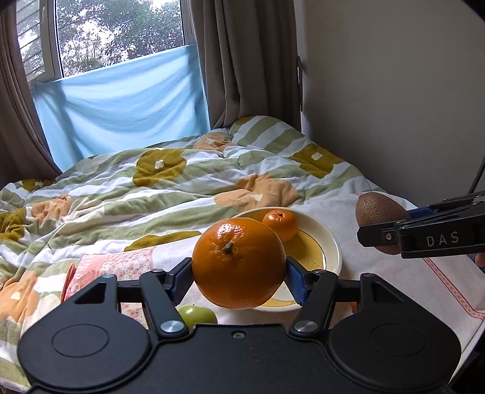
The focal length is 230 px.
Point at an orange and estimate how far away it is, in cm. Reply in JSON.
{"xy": [238, 257], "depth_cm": 11.8}
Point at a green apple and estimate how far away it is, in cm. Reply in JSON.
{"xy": [192, 313], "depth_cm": 23.9}
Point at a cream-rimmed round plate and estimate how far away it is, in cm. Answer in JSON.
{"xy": [314, 246], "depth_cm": 35.5}
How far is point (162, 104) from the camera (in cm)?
130.5
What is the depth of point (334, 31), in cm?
81.7
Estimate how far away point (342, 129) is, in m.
1.089
